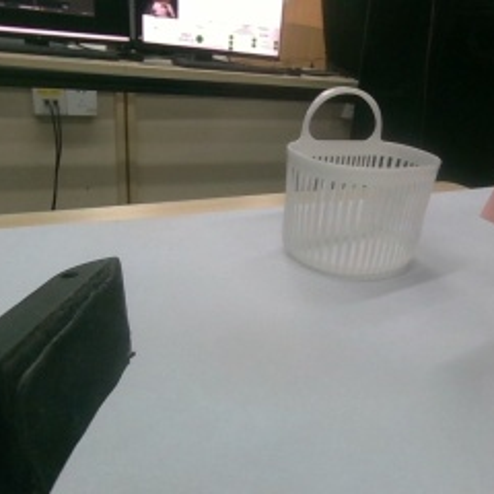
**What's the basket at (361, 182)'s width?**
4.7 in

